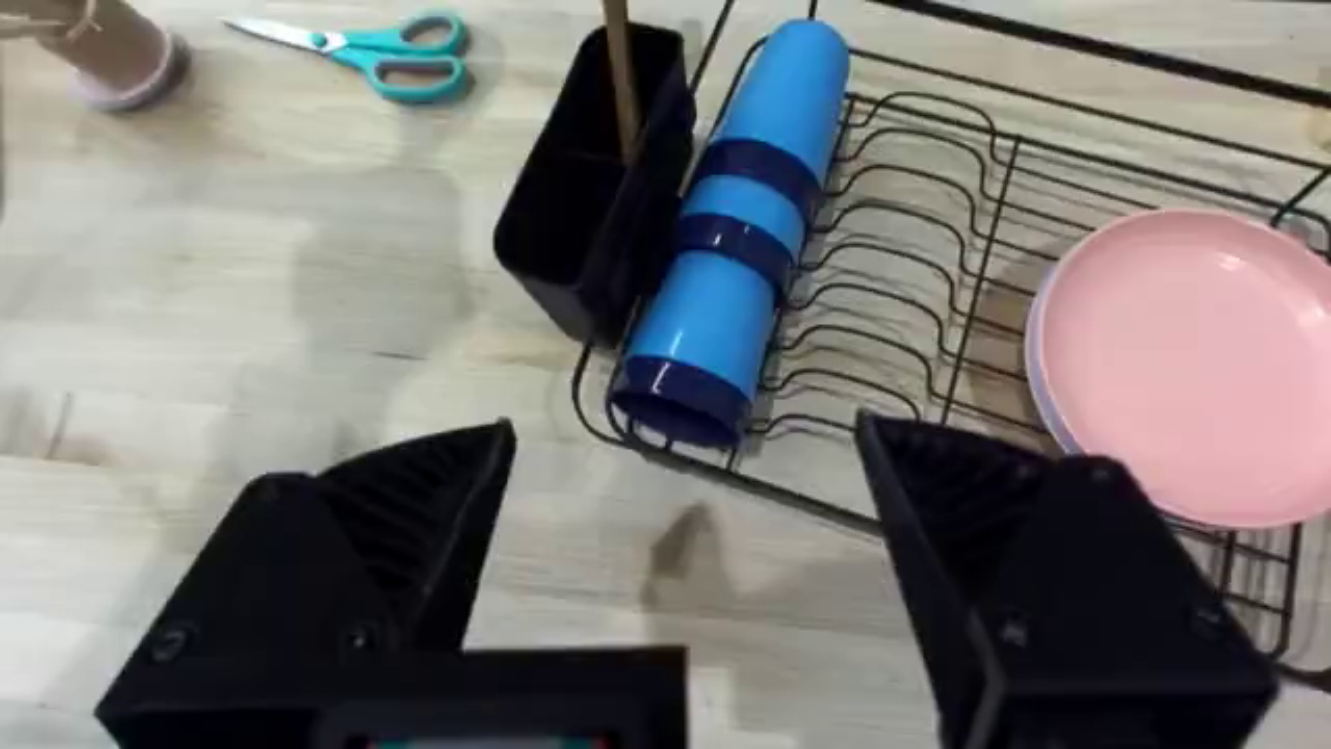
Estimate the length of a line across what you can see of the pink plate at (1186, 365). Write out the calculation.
True span: about 17.3 cm
Edge pixels: (1178, 211), (1178, 517)
Span in the image = 517 - 211 = 306 px
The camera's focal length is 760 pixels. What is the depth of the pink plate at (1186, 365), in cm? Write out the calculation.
Distance from the camera = focal length * true span / span in the image = 760 * 17.3 / 306 = 43.0 cm
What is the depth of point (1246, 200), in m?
0.491
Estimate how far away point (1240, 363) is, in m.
0.426
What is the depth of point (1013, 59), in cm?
53.6
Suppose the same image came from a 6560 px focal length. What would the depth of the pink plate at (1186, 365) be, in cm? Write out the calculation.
Distance from the camera = focal length * true span / span in the image = 6560 * 17.3 / 306 = 370.9 cm
